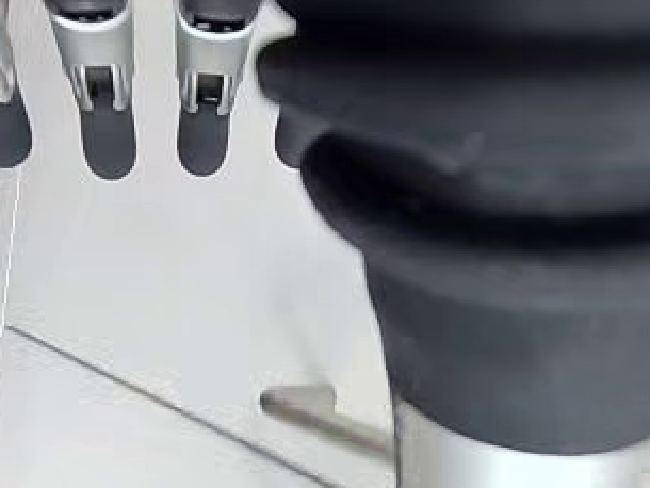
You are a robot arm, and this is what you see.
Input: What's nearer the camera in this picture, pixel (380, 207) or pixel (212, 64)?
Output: Pixel (380, 207).
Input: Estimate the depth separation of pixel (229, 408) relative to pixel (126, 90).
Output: 4.3 inches.
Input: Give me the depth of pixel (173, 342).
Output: 13.0 inches.
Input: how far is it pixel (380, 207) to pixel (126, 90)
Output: 5.3 inches.
